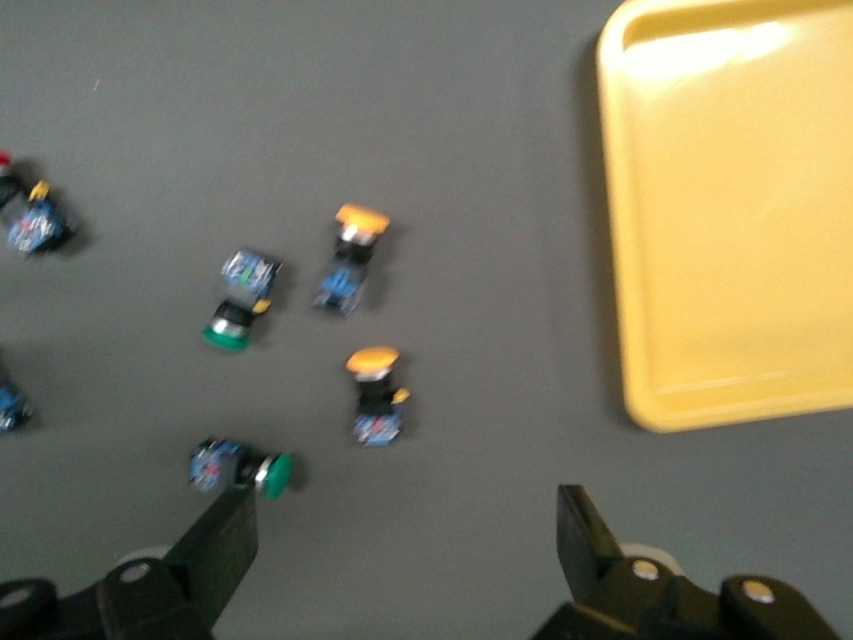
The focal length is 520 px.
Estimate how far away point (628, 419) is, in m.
0.46
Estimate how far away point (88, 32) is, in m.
0.40
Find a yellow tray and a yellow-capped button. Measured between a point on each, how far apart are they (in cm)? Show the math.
Yellow tray: at (727, 94), depth ~ 40.2 cm
Yellow-capped button: at (368, 220), depth ~ 39.6 cm
Offset across the image ~ 29.9 cm
Depth offset = 40.2 - 39.6 = 0.6 cm
Straight-line distance = sqrt(offset across the image**2 + depth offset**2) = sqrt(29.9**2 + 0.6**2) = 29.9 cm
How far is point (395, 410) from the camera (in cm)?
43.2
